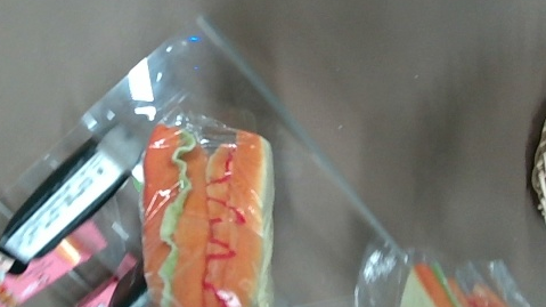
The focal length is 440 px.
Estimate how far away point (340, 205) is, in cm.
39.2
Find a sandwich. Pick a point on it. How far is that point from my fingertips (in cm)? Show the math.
Where the fingertips would meet: at (206, 289), depth: about 15.5 cm
Sandwich: at (208, 195), depth: about 12.4 cm
Ahead = object depth - fingertip depth = 12.4 - 15.5 = -3.1 cm
Right of the fingertips: about 0.2 cm
Down from the fingertips: about -3.7 cm
Straight-line distance = sqrt(ahead^2 + right^2 + down^2) = sqrt((-3.1)^2 + 0.2^2 + (-3.7)^2) = 4.8 cm
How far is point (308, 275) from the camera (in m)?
0.41
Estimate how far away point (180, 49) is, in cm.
35.5
